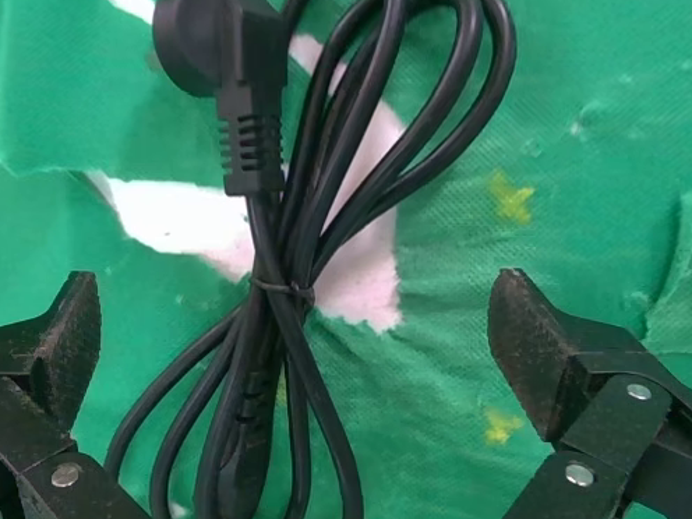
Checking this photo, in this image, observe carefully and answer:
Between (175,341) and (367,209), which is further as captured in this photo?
(175,341)

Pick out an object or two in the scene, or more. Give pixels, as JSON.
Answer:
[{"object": "tied cord", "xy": [321, 194]}]

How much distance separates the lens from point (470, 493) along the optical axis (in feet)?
0.64

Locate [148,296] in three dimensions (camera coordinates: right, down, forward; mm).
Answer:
(-72, 14, 215)

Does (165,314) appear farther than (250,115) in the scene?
Yes

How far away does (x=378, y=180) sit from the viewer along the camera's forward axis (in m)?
0.17

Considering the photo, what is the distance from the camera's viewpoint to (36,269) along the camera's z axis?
0.22 m

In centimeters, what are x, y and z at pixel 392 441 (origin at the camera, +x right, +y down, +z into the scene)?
(1.4, 5.8, 19.6)

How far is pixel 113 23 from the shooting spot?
0.634 feet

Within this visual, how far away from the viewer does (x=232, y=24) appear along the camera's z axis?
6.00 inches

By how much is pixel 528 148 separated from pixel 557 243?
0.090 feet

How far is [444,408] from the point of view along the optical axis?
19.1 cm

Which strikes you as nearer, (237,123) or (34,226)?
(237,123)

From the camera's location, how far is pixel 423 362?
7.50 inches

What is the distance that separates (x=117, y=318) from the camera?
21.8cm

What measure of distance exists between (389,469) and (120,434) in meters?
0.10

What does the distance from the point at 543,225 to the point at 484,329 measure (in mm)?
34

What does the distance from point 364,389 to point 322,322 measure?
0.03 meters
